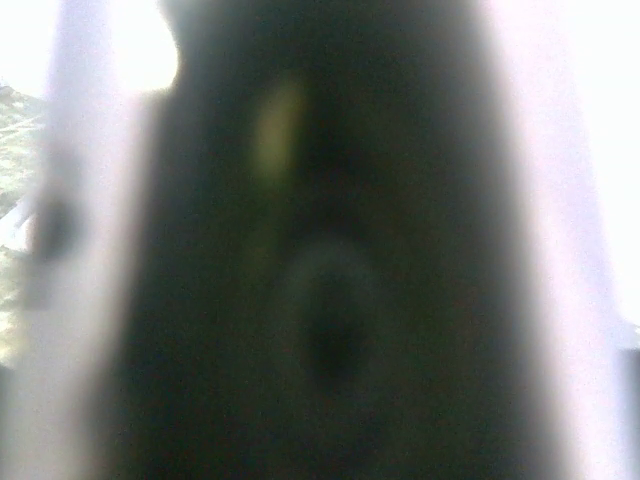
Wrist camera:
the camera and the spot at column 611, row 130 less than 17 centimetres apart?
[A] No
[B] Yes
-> [A]
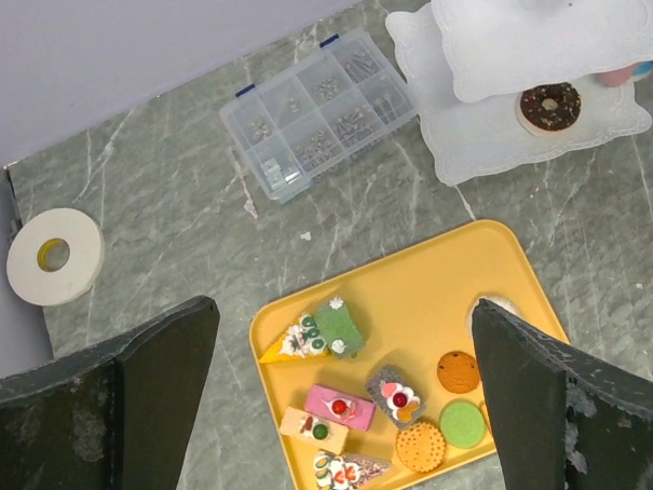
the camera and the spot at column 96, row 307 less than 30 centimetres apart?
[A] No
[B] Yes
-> [A]
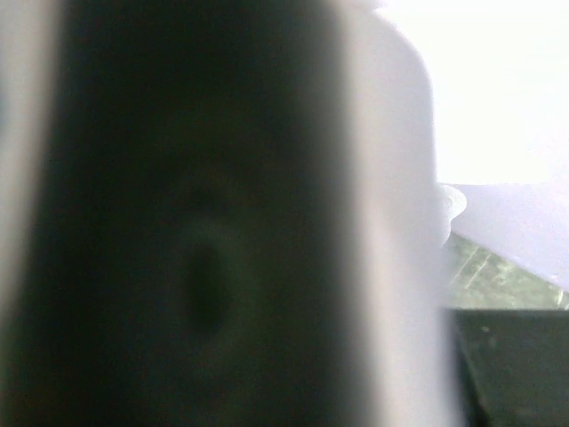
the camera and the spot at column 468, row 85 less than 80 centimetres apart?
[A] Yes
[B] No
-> [A]
